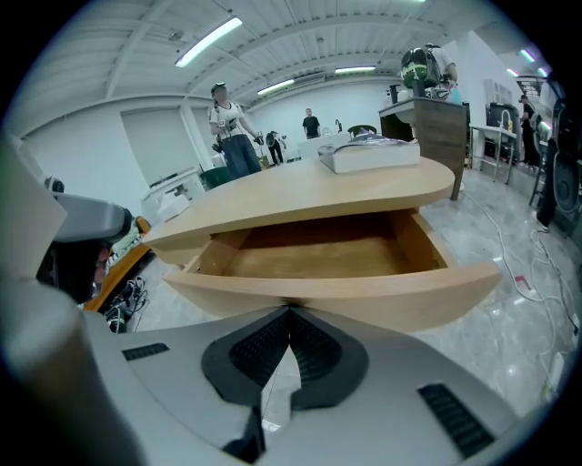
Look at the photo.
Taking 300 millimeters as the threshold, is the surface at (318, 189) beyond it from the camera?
No.
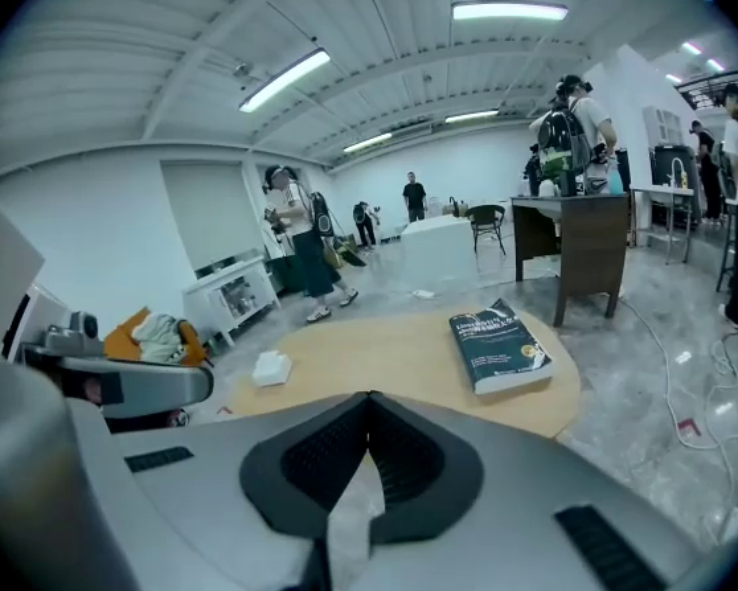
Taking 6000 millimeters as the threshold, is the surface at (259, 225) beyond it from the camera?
No.
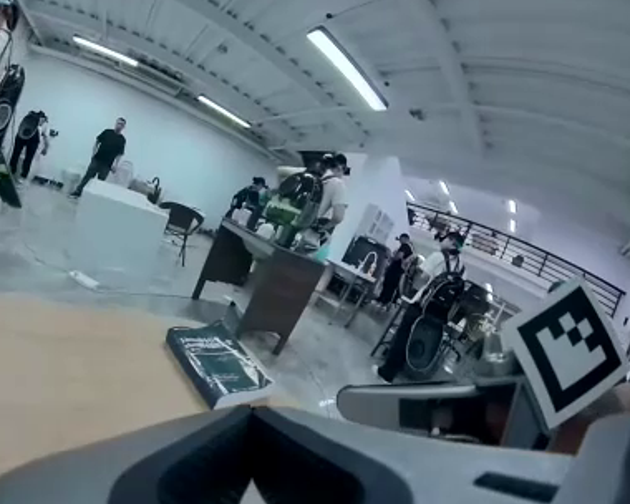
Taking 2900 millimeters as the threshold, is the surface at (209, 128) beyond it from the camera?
Yes.
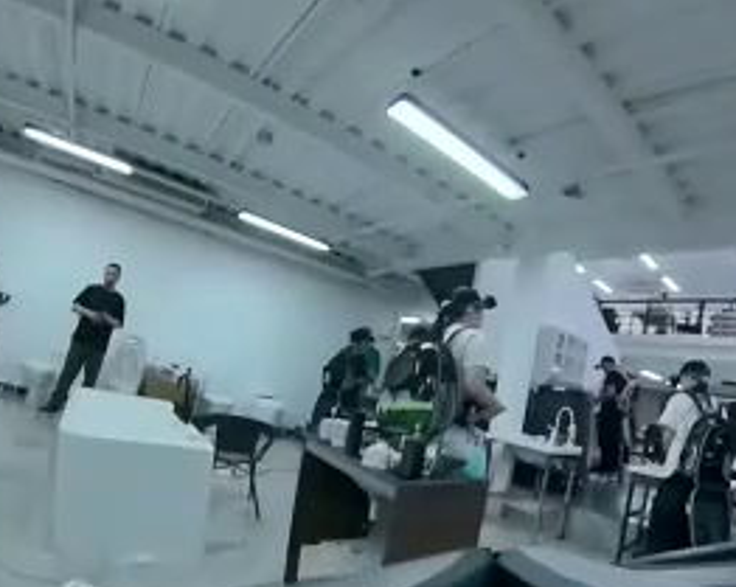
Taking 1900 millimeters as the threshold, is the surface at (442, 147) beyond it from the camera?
Yes.
